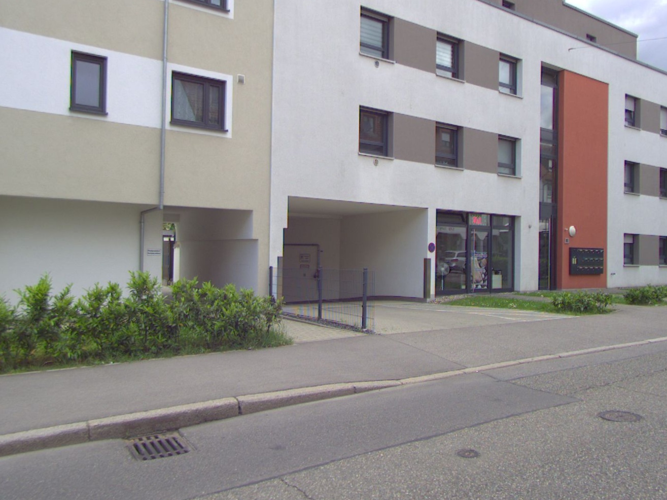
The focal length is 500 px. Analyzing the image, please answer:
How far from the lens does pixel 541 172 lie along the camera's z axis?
2192cm

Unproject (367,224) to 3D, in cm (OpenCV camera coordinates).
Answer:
(123, -88, 1853)

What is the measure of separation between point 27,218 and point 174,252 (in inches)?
422

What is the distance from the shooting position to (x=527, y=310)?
39.7ft

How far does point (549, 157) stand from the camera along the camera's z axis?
872 inches

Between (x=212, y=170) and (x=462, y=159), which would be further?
(x=462, y=159)

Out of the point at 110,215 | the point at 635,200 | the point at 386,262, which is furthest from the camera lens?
the point at 635,200

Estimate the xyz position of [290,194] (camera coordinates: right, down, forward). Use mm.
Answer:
(-1181, -1443, 13436)

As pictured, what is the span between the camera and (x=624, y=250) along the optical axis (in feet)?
76.7

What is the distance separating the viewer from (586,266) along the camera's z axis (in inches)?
833

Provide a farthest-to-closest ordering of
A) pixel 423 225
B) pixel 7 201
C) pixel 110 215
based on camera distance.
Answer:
pixel 423 225
pixel 110 215
pixel 7 201

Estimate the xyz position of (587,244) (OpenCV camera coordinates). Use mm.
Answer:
(10178, -221, 21094)

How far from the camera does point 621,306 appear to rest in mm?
12846

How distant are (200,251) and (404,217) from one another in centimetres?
694

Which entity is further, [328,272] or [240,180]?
[328,272]

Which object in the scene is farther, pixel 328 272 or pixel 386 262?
pixel 328 272

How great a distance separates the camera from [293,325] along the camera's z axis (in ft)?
31.1

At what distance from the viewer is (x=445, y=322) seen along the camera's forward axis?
995cm

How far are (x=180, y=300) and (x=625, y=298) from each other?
42.5 ft

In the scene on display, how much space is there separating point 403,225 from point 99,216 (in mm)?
9456

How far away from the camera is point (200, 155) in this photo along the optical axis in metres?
11.6

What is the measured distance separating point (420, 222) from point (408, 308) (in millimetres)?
4486

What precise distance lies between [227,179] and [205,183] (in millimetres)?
606
